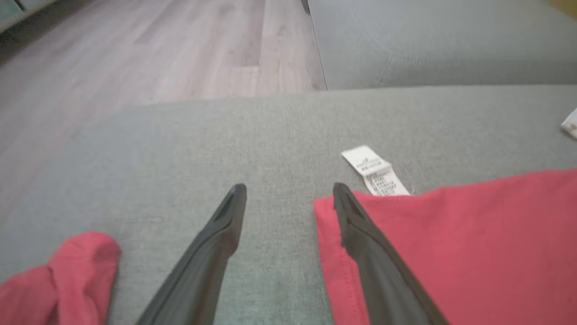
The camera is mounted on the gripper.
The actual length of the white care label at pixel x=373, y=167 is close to 54 mm.
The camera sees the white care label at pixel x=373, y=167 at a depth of 190 mm.
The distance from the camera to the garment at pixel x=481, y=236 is 148 mm.
